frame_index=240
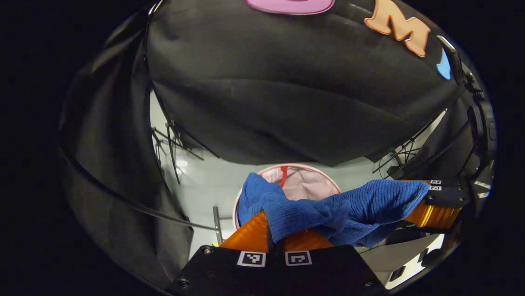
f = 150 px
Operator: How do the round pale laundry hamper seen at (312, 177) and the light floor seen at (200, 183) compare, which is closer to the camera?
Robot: the round pale laundry hamper
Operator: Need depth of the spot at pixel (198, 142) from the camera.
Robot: 78.1 centimeters
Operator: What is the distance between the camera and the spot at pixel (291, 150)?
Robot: 74.2 centimeters
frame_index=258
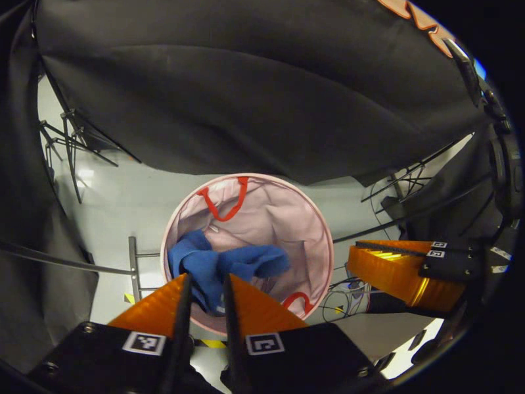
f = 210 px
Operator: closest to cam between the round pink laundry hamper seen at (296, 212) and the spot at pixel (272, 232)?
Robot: the round pink laundry hamper seen at (296, 212)
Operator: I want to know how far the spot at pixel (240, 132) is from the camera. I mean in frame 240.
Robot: 66.0 centimeters
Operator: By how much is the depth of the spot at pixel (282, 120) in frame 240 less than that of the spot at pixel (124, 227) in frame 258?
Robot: 15.8 centimeters
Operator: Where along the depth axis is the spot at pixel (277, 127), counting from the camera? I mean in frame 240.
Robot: 59.3 centimeters
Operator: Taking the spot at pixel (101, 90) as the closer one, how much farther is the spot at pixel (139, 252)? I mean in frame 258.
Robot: 33.5 centimeters
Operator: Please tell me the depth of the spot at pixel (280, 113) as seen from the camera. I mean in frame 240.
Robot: 52.8 centimeters
